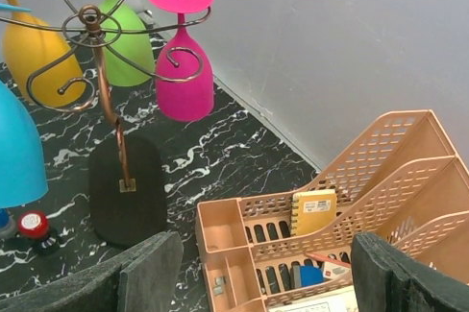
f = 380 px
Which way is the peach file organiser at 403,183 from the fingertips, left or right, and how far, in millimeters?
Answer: Estimate: 179 millimeters to the right.
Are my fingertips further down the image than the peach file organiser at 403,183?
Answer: Yes.
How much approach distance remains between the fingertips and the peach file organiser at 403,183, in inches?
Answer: 10.4 inches ahead.
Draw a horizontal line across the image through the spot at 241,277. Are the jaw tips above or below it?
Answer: The jaw tips appear above the spot at 241,277 in the image.
